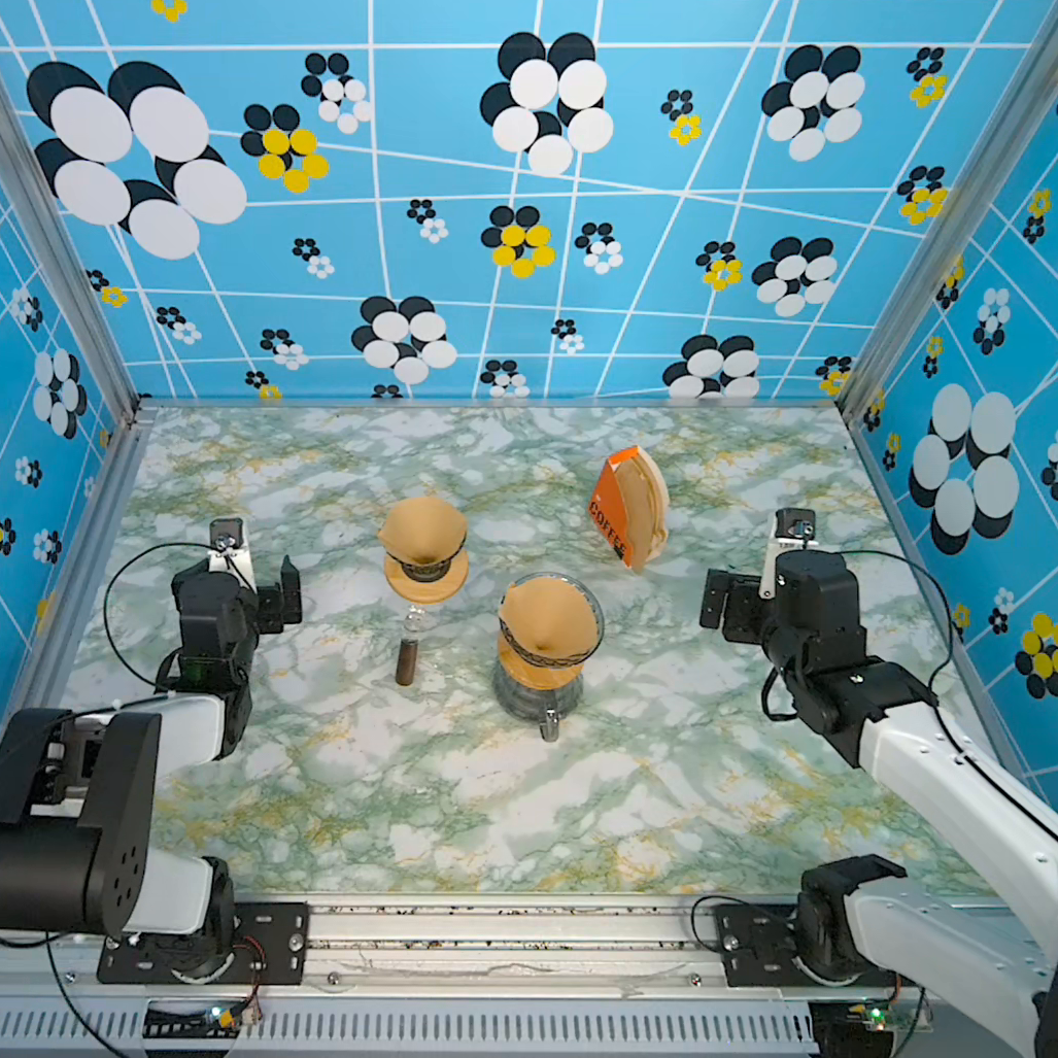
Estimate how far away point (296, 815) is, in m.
0.84
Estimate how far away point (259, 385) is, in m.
1.25
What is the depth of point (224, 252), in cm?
106.6
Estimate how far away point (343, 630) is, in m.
0.97
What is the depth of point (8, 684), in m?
0.96
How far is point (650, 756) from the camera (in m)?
0.87
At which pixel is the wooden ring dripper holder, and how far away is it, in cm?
(441, 590), 88.0 cm
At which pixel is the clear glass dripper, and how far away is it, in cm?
(552, 619), 81.8 cm
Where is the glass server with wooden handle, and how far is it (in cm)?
(407, 653), 88.0 cm
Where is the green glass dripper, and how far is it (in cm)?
(417, 572), 89.8 cm
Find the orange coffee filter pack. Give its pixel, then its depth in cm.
(628, 504), 99.9 cm
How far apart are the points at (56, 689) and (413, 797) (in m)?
0.47
